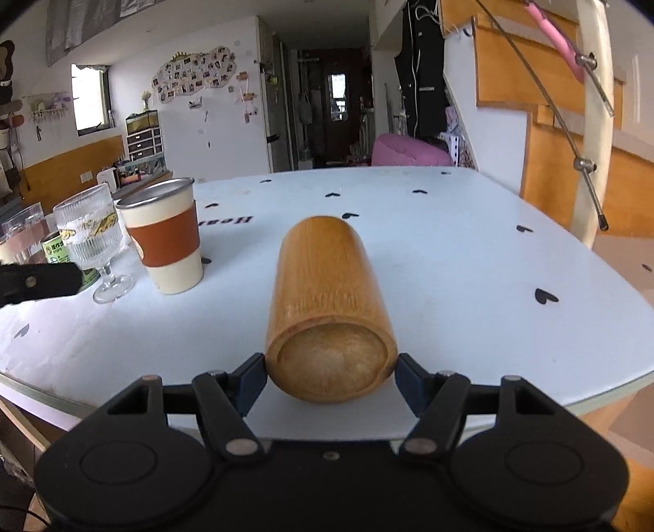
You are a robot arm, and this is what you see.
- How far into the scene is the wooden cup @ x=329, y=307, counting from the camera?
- The estimated depth of the wooden cup @ x=329, y=307 from the camera is 11.9 cm.
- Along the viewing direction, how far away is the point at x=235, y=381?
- The distance from the camera to the point at x=235, y=381 is 10.0 cm.
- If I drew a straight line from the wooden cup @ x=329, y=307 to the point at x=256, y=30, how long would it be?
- The real-world distance between the wooden cup @ x=329, y=307 and the point at x=256, y=30 is approximately 310.0 cm.
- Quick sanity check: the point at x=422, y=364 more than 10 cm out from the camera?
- Yes.
